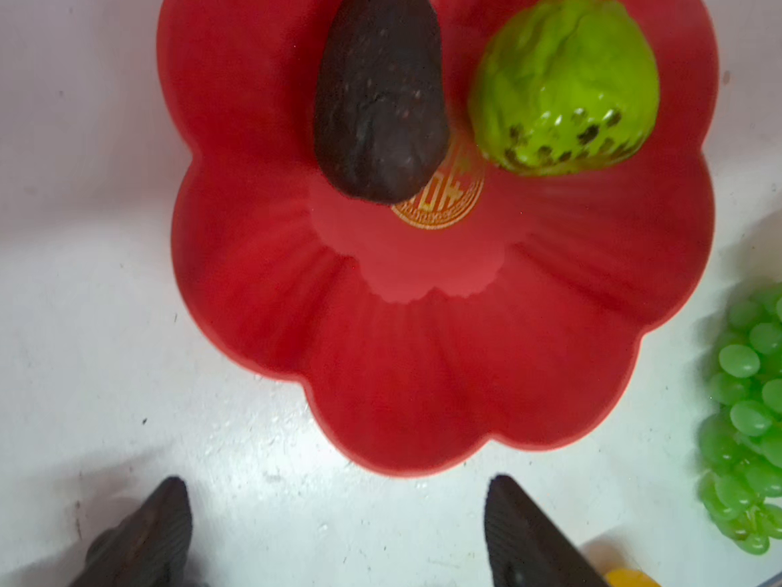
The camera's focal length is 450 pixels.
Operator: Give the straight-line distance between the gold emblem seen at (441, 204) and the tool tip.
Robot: It's 16.6 centimetres.
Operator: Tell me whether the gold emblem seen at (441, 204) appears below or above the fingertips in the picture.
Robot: In the picture, the gold emblem seen at (441, 204) is above the fingertips.
